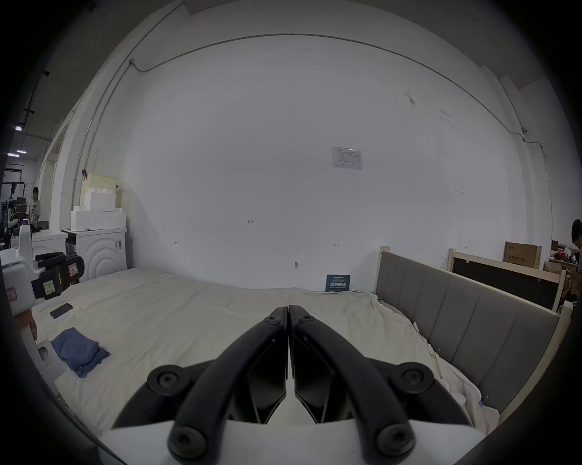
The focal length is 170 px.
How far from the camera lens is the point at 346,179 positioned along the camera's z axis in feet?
3.800

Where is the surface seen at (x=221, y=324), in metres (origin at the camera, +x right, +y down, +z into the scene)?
(-0.306, 0.404, 0.648)

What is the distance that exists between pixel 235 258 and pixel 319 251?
60.8cm

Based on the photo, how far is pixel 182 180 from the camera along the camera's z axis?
118.8cm

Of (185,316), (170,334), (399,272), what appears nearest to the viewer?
(170,334)

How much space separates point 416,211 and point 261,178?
124.4 centimetres

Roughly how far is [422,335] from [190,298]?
1192 mm

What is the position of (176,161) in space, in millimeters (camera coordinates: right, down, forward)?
(-983, -610, 1181)

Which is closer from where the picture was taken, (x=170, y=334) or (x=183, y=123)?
(x=170, y=334)

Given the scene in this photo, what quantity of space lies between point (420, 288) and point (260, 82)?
1.871 metres

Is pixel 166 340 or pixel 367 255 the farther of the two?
pixel 367 255

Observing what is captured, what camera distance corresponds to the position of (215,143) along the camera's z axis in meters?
1.166

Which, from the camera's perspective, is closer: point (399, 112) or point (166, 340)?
point (166, 340)

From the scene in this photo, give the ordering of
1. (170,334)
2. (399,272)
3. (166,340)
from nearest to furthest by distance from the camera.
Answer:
1. (166,340)
2. (170,334)
3. (399,272)

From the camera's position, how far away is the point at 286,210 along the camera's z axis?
1.180m

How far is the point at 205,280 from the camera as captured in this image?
47.87 inches

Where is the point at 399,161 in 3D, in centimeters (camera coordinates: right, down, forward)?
(87.0, -57.7, 113.5)

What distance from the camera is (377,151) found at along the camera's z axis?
1.137m

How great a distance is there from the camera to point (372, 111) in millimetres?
1116

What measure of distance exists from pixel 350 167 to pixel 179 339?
139.9cm

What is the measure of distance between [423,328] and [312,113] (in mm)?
1526

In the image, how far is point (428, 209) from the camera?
1.147 metres

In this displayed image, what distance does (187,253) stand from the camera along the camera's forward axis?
1.212m
